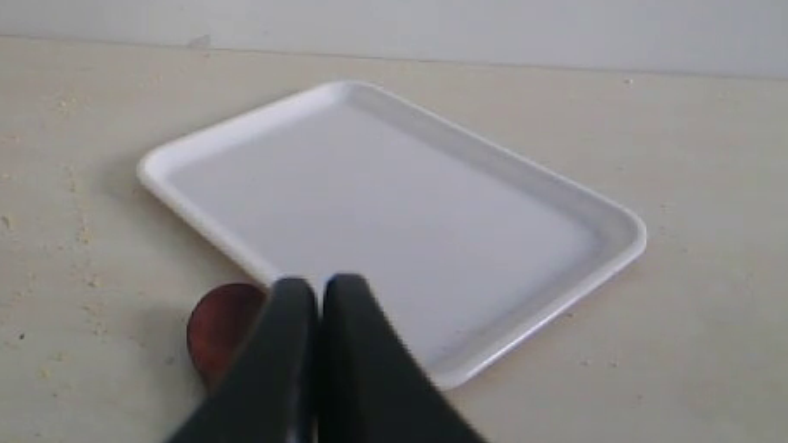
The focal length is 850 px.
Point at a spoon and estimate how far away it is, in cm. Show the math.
Pixel: (222, 319)
Opposite edges: (195, 367), (242, 282)
Apparent size = √((242 - 195)² + (367 - 282)²) = 97 px
Actual size ≈ 4.5 cm
Distance = focal length · actual size / apparent size = 850 · 4.5 / 97 = 39.4 cm
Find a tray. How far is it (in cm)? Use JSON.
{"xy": [337, 179], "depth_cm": 53.1}
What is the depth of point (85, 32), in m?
0.733
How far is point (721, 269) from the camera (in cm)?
45.5
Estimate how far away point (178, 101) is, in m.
0.633
